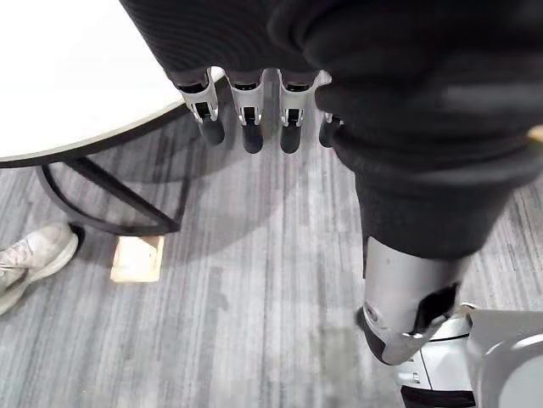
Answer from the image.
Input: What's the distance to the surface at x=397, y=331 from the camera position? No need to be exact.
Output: 4in
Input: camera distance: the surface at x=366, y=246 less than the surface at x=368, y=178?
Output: no
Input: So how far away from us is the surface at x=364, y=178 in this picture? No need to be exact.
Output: 3in
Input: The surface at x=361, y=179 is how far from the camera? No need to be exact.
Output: 3in
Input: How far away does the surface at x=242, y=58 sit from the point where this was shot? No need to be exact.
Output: 3in
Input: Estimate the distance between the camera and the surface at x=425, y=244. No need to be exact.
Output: 3in
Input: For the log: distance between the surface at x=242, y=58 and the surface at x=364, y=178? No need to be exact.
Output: 2in
